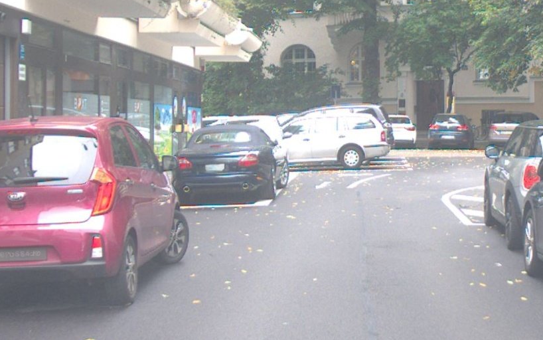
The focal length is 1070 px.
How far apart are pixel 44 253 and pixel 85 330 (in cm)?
77

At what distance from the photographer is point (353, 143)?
28.6m

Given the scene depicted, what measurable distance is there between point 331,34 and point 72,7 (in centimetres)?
3866

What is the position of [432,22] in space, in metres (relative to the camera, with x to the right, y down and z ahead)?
(6.72, -5.87, 44.27)

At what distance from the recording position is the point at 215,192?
18409 millimetres

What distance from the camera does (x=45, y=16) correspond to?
18.1 metres

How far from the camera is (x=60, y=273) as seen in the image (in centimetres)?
847

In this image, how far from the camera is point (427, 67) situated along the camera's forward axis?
180 ft

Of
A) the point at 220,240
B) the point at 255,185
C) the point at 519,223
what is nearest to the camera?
the point at 519,223

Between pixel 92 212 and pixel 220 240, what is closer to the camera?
pixel 92 212

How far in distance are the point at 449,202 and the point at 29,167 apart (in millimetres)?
10056

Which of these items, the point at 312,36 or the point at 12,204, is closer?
the point at 12,204

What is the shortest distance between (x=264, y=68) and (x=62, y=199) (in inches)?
2073

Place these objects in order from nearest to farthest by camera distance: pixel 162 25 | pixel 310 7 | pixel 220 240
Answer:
pixel 220 240, pixel 162 25, pixel 310 7

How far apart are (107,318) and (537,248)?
4.14 metres

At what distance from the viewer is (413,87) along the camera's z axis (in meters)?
55.9

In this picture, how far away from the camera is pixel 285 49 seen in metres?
60.1

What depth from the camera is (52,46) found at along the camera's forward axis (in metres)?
19.2

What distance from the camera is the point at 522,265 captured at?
10611 mm

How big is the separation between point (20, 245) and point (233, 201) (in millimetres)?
10538

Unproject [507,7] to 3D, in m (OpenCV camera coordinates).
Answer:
(9.25, -6.05, 41.26)

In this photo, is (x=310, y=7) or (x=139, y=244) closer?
(x=139, y=244)

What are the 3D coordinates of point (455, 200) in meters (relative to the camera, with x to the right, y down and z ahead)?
(3.10, 0.50, 18.02)
